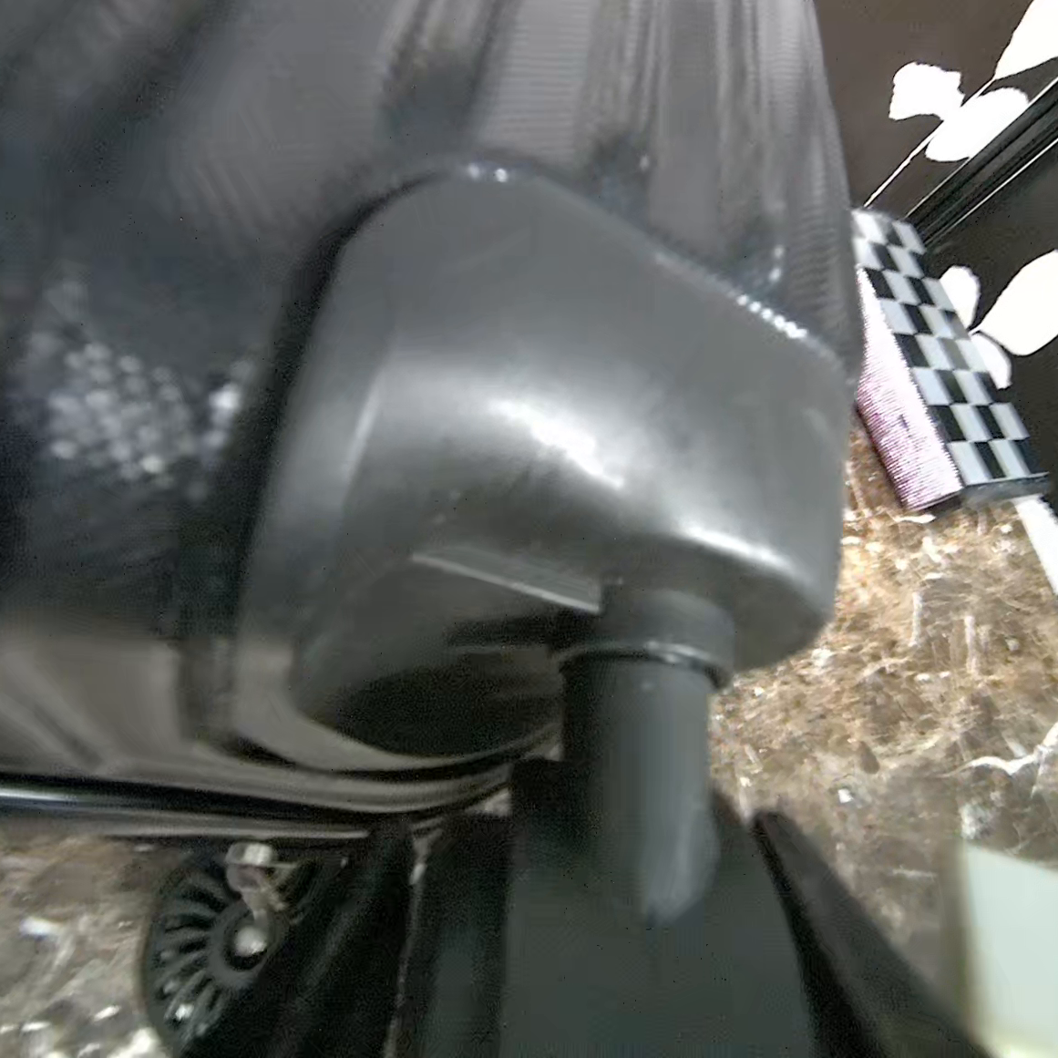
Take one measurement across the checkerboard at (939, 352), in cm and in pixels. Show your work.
True span ≈ 27.0 cm
Opposite edges: (873, 212), (1008, 497)
Span in pixels = √((1008 - 873)² + (497 - 212)²) = 315 px
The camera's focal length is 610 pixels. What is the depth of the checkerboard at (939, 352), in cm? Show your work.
Depth = focal length · true span / span in pixels = 610 · 27.0 / 315 = 52.3 cm
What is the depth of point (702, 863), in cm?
6.4
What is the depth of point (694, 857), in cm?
6.4
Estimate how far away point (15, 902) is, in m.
0.172
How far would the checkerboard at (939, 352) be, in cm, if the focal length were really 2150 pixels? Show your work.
Depth = focal length · true span / span in pixels = 2150 · 27.0 / 315 = 184.3 cm
